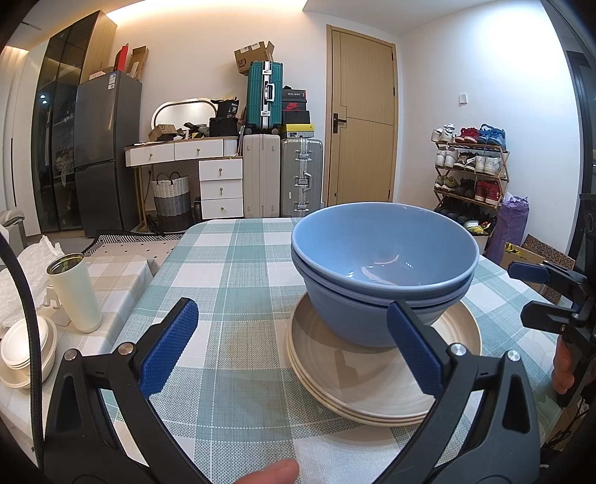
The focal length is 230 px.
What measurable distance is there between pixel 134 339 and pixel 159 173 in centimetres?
246.9

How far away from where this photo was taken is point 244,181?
2.141m

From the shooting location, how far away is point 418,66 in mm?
2038

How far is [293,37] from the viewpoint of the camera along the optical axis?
6.925 ft

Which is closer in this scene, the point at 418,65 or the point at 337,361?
the point at 337,361

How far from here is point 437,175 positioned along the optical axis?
2243 mm

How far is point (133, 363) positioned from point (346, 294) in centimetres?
13.7

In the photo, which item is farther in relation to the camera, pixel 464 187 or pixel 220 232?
pixel 464 187

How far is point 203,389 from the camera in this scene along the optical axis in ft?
0.581

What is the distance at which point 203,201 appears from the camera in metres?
2.127

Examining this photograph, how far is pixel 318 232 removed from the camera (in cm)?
27.2

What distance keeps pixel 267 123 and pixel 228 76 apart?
0.868 meters

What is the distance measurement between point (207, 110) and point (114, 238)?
5.554 ft

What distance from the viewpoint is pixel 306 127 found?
2185 mm

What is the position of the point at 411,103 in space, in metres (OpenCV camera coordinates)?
(1.601, -1.764, 2.417)

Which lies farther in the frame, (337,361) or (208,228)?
(208,228)

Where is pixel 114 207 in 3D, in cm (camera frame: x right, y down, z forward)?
(-173.9, -25.4, 172.8)

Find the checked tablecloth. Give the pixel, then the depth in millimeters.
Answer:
(237,282), 374 millimeters

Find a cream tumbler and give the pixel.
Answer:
(74,294)
